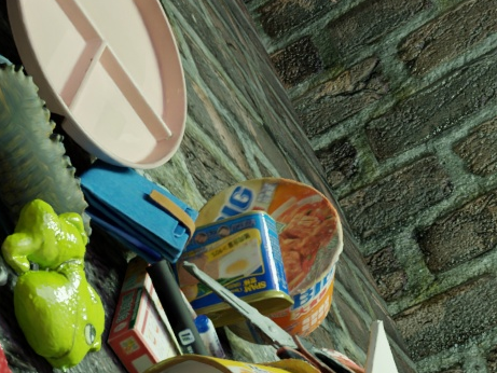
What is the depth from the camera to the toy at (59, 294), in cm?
60.2
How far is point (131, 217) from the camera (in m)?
0.806
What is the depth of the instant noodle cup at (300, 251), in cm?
99.7
